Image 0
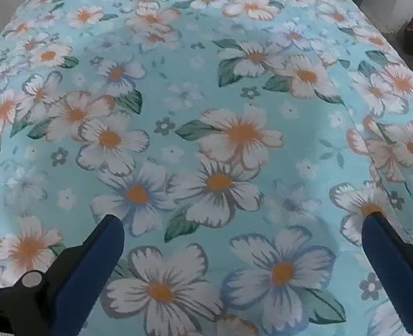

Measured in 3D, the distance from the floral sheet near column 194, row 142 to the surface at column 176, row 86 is 2.8 inches.
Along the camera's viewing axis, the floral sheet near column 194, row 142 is 9.6 inches out.
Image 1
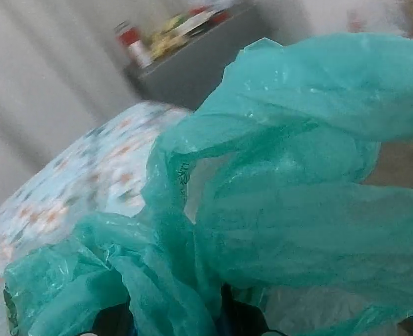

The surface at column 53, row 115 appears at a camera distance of 44.3 inches.
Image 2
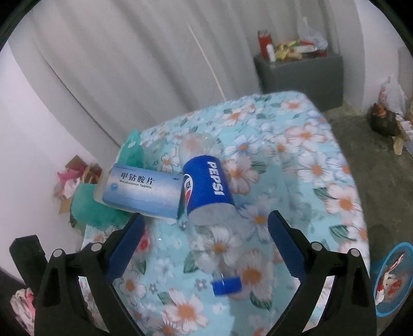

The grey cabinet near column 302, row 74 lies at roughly 25.0 inches from the camera.
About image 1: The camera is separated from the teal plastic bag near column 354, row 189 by 3.8 inches.
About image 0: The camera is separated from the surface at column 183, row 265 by 7.1 inches.
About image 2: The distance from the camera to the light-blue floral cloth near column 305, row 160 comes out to 8.4 inches.
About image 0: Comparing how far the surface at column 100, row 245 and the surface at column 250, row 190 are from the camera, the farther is the surface at column 250, row 190.
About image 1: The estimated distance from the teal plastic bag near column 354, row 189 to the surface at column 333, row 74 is 1.6 inches.
